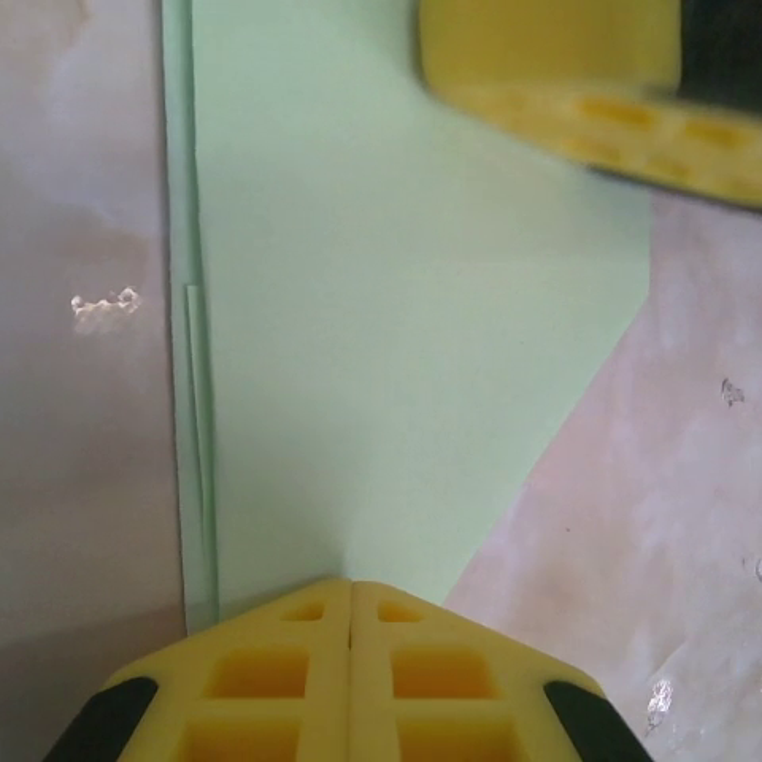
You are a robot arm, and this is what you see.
* **gripper lateral delta to the narrow strip at (184, 413):** 21 mm left
* **camera range to the narrow strip at (184, 413):** 79 mm
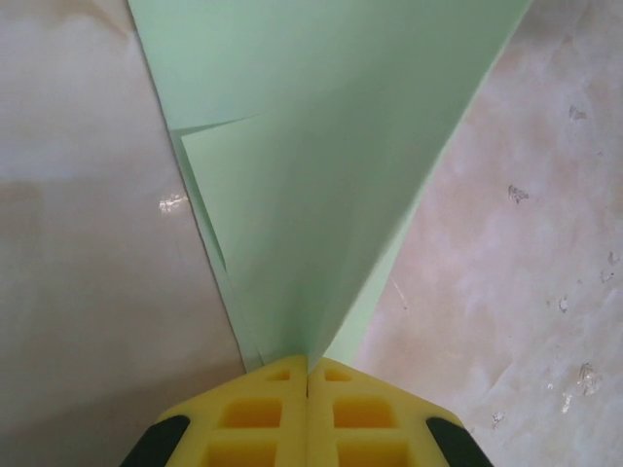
* **gripper lateral delta to the pale green sheet at (321, 165):** 3 mm right
* **camera range to the pale green sheet at (321, 165):** 98 mm
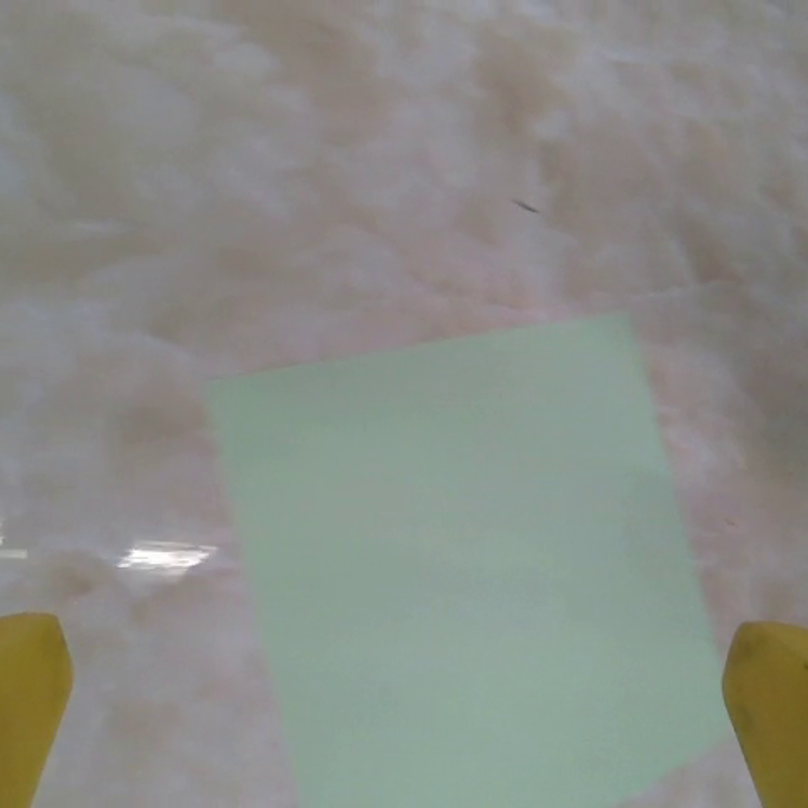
* **gripper lateral delta to the sheet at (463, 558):** 24 mm right
* **camera range to the sheet:** 243 mm
